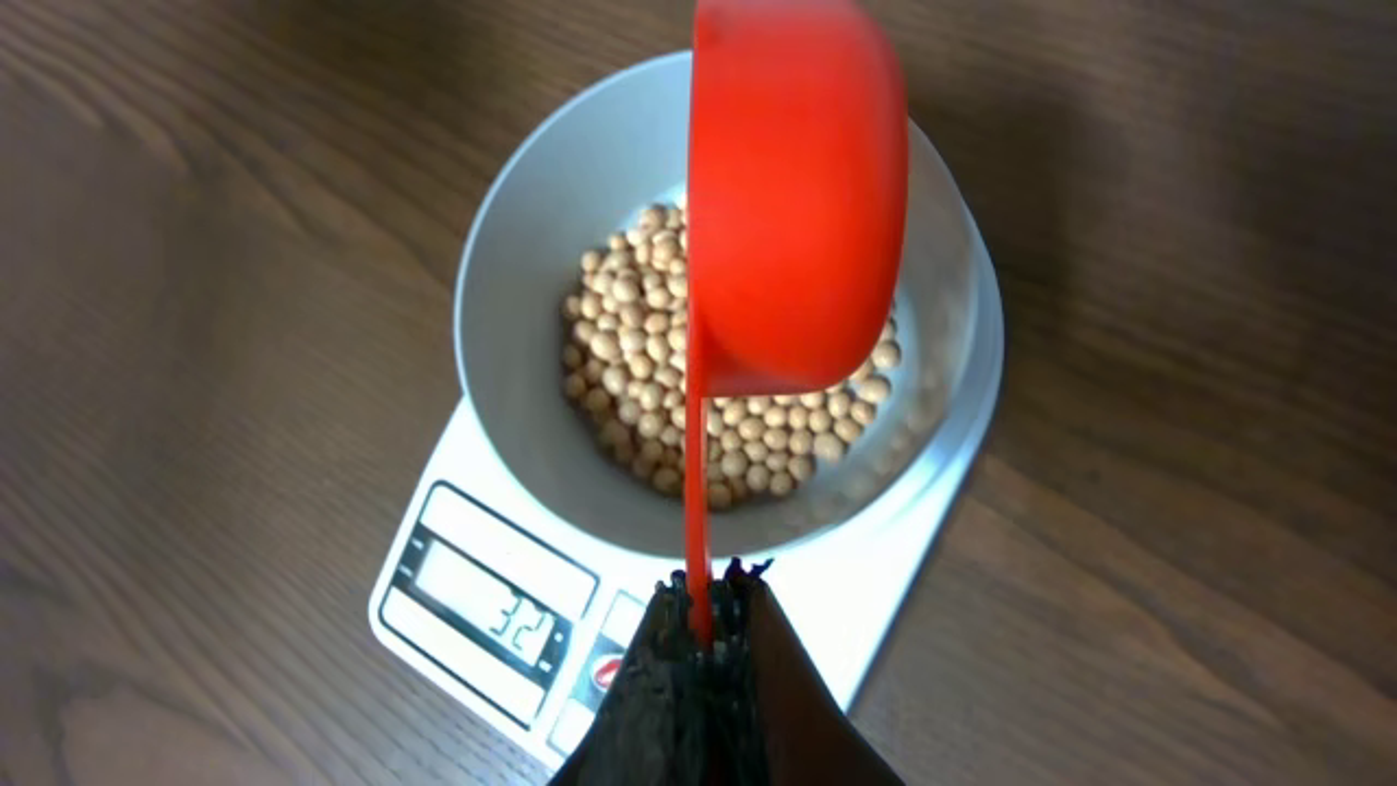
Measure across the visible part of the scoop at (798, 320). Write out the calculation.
True size ≈ 2.7 cm
Edge pixels: (691, 319), (883, 322)
Apparent size = √((883 − 691)² + (322 − 319)²) = 192 px
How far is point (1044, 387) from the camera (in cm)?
21.9
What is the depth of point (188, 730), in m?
0.273
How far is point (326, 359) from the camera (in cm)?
28.7
